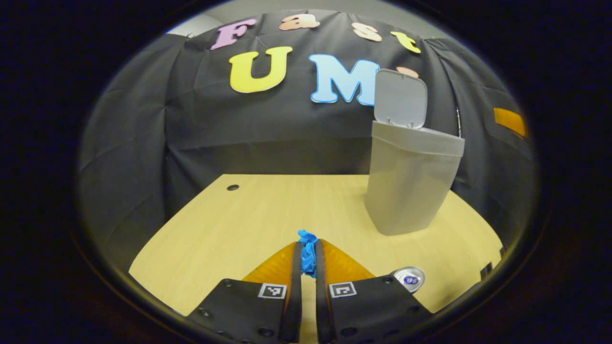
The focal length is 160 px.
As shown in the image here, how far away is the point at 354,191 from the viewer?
59.4 cm

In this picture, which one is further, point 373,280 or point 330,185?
point 330,185

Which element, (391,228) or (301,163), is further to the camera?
(301,163)

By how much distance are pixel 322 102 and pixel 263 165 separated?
46.7 centimetres

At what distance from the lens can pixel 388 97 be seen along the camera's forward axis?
375 mm

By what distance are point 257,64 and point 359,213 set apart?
0.89 m

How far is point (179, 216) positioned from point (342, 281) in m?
0.61

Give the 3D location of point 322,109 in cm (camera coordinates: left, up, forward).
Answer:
(-8.0, 36.3, 65.9)

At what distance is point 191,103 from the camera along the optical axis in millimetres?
594

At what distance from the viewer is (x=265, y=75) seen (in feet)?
1.90

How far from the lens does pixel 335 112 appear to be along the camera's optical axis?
665 mm

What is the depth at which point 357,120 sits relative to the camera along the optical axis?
677mm

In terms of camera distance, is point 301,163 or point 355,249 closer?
point 355,249

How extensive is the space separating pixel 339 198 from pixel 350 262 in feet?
1.53

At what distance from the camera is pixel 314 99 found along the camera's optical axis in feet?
2.08

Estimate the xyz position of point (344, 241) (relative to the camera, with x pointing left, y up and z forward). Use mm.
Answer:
(-99, -187, 348)

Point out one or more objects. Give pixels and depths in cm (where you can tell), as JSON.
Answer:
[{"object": "pop can", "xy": [409, 278]}, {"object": "crumpled blue paper", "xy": [307, 252]}, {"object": "grey bin", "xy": [409, 184], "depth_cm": 28.1}, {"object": "wooden desk", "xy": [248, 224], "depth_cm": 41.4}]

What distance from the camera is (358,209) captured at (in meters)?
0.47
